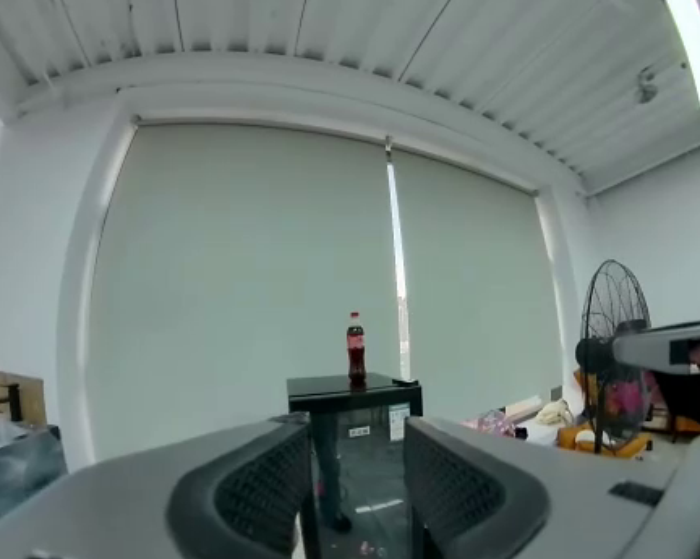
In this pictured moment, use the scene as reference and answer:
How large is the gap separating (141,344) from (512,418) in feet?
8.278

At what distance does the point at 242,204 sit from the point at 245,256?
0.300 metres

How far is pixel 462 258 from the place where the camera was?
1.615 m

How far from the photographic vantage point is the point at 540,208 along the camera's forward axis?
214.8 centimetres

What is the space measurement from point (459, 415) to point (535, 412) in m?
1.013

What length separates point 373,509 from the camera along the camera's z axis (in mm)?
523

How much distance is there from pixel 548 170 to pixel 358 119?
210.4 centimetres

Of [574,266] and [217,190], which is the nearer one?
[217,190]

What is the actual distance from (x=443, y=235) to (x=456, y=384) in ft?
3.278

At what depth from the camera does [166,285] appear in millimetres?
1048

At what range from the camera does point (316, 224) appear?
4.456 ft

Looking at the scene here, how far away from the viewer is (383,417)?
59.8 cm

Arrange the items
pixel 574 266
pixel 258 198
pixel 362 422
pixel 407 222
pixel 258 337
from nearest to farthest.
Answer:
pixel 362 422, pixel 258 337, pixel 258 198, pixel 407 222, pixel 574 266

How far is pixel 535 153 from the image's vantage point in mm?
1984

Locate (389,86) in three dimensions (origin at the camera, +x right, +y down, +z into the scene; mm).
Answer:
(259, -1351, 1469)

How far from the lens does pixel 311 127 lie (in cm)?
148.2

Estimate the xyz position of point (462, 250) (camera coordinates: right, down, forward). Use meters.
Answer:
(0.796, -0.218, 1.634)

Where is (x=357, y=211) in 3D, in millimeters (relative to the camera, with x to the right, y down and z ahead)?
(42, -413, 1455)

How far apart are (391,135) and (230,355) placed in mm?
1736

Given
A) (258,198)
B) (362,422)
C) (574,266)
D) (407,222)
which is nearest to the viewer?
(362,422)

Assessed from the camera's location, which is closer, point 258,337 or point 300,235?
point 258,337

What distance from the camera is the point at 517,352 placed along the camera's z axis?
5.202 ft
